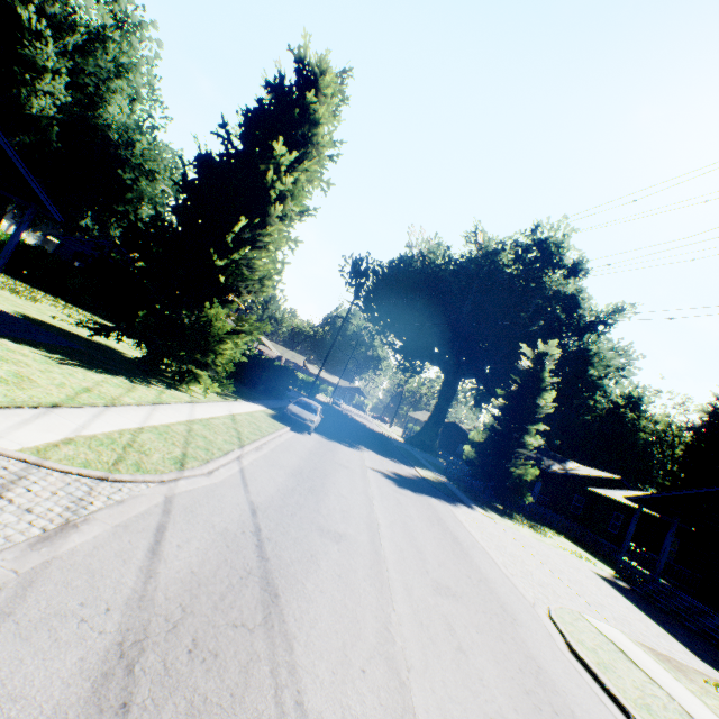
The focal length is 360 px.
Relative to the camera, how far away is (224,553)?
5344 millimetres

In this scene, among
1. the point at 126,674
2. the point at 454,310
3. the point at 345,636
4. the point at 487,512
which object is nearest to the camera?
the point at 126,674

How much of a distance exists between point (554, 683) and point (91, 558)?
739 centimetres

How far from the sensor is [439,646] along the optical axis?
557 centimetres

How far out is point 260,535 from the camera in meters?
6.36

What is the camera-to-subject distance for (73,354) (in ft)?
43.2

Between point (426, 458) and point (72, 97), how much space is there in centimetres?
4355

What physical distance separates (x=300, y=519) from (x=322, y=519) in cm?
79

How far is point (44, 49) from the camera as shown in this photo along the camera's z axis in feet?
63.8

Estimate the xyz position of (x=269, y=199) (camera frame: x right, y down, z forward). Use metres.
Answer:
(-4.06, -7.19, 16.14)

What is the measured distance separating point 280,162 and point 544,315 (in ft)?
156

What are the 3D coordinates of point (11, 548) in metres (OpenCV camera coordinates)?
(-3.56, 1.94, 3.68)

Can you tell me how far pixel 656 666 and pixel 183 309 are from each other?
18.4 m

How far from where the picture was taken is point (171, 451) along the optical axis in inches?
318

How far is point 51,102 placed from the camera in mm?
20188

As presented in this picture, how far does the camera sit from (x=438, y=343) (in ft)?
174

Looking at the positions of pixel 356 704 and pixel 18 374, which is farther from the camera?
pixel 18 374

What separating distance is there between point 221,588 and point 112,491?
2457 mm

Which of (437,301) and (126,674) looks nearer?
(126,674)

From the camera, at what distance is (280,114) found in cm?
1717

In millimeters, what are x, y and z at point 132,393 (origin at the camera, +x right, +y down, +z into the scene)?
(-7352, 1107, 11617)

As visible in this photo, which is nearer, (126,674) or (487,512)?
(126,674)

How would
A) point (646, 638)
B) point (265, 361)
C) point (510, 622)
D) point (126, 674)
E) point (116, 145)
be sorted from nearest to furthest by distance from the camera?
point (126, 674), point (510, 622), point (646, 638), point (116, 145), point (265, 361)
